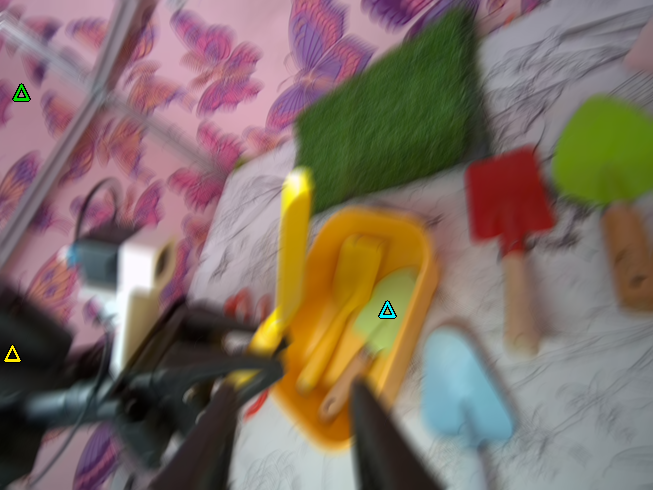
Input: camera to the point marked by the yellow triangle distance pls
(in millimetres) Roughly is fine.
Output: About 151 millimetres.
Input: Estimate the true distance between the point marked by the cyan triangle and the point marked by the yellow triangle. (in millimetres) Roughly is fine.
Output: 336 millimetres
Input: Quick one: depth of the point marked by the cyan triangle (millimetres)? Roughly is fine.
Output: That's 351 millimetres.
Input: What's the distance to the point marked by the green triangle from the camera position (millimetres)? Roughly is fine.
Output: The depth is 535 millimetres.
